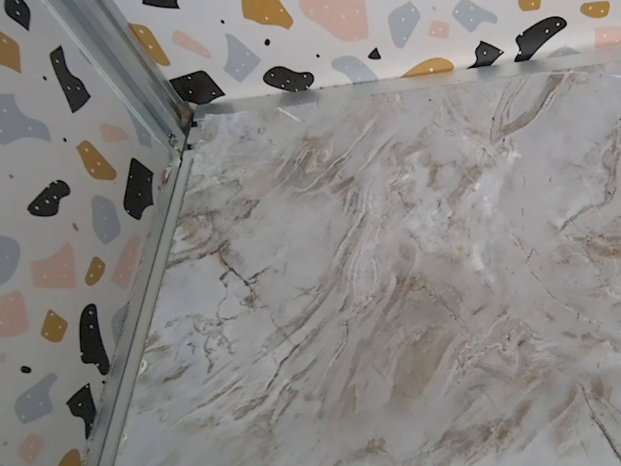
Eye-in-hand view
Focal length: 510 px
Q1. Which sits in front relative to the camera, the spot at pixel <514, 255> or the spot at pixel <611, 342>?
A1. the spot at pixel <611, 342>

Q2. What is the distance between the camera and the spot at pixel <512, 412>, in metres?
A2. 0.295 m

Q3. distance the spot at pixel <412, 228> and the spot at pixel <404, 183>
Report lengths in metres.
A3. 0.045 m

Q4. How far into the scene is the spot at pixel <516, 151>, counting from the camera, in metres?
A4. 0.412 m

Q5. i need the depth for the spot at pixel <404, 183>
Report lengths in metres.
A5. 0.436 m

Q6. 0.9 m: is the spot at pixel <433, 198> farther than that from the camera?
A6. no

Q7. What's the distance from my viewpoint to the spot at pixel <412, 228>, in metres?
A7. 0.408 m

